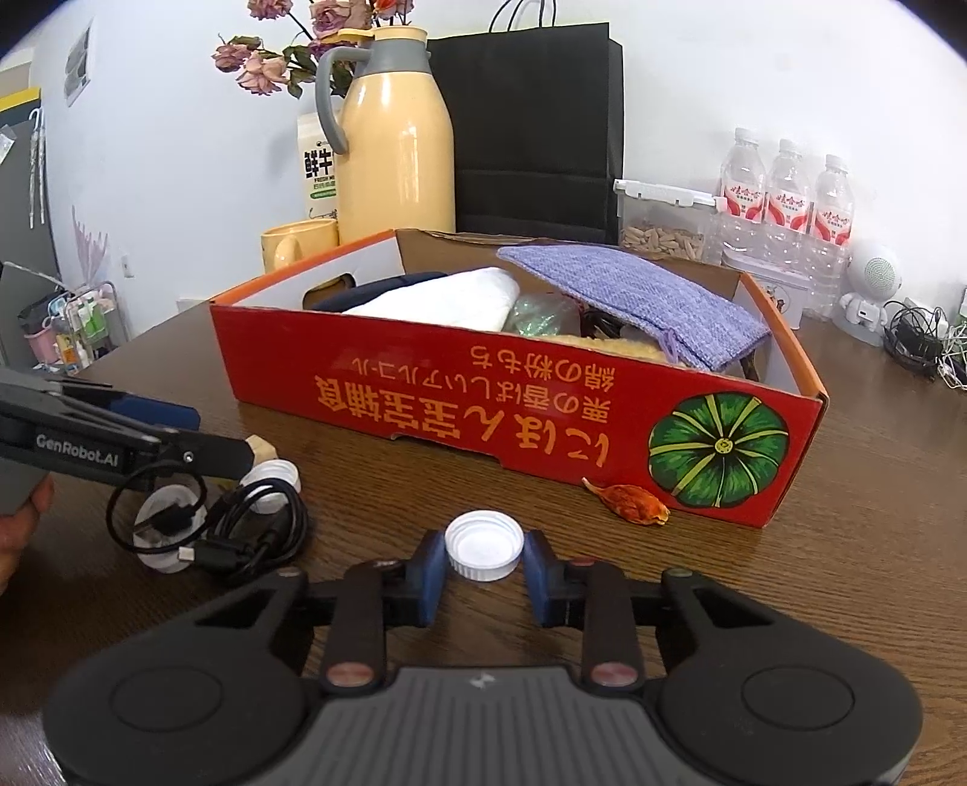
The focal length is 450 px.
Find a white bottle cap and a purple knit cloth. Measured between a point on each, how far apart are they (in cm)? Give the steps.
White bottle cap: at (484, 545), depth ≈ 15.4 cm
Purple knit cloth: at (641, 297), depth ≈ 19.8 cm
Offset across the image ≈ 12.8 cm
Depth offset = 19.8 - 15.4 = 4.4 cm
Straight-line distance = sqrt(offset across the image^2 + depth offset^2) = sqrt(12.8^2 + 4.4^2) = 13.5 cm
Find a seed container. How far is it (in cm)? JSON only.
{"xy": [662, 224], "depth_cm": 42.4}
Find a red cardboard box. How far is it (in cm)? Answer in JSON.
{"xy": [423, 399], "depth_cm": 20.7}
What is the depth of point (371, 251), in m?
0.372
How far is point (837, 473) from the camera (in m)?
0.209
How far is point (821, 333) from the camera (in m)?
0.417
